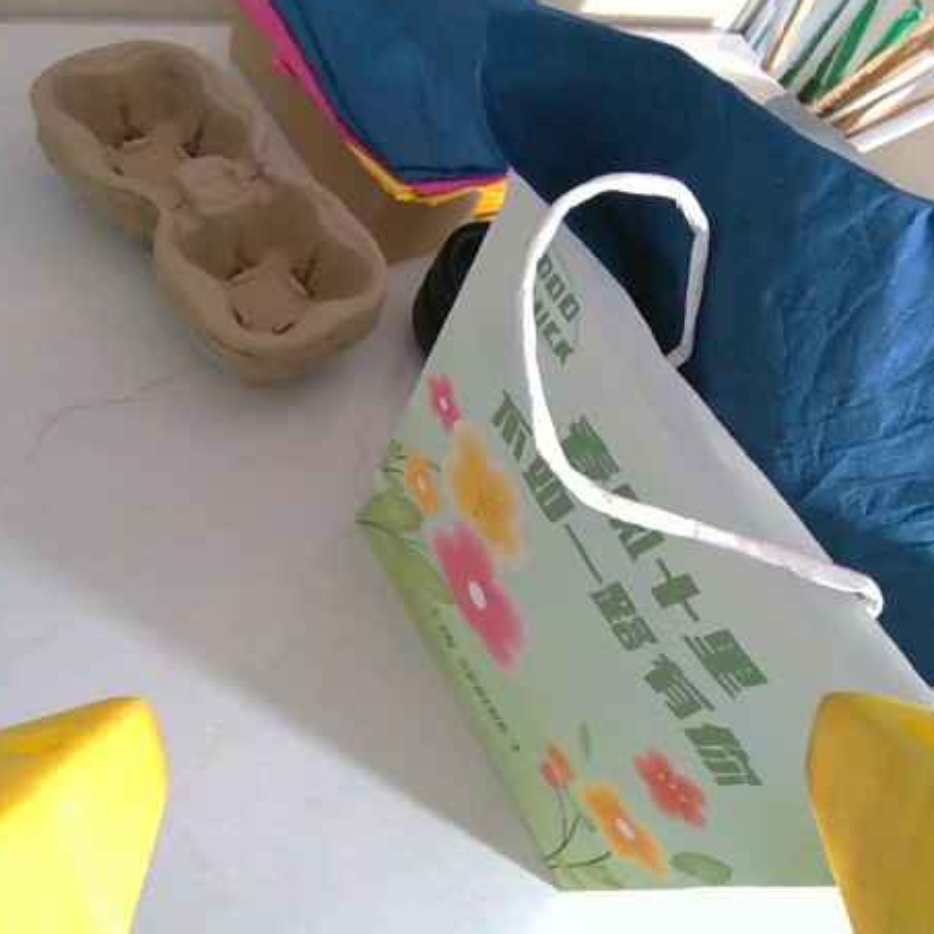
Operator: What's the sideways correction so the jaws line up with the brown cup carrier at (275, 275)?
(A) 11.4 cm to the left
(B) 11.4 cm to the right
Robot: A
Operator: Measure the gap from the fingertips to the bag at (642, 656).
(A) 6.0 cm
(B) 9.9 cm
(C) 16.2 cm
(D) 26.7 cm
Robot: C
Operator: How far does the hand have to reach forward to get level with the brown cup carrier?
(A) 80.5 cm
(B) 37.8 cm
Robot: B
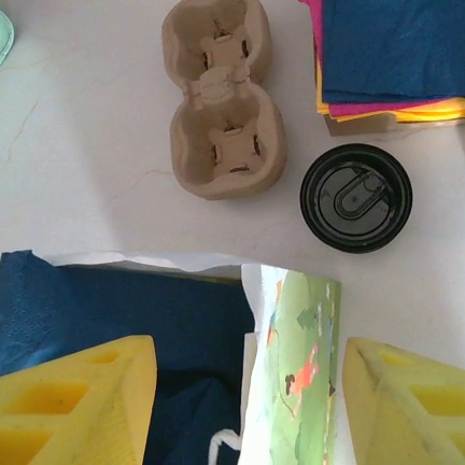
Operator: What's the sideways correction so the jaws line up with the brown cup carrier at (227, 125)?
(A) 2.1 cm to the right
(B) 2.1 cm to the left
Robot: B
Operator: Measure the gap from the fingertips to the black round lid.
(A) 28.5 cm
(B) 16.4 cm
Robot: A
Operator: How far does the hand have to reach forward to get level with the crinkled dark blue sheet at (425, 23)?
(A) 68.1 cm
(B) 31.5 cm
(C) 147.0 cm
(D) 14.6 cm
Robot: B
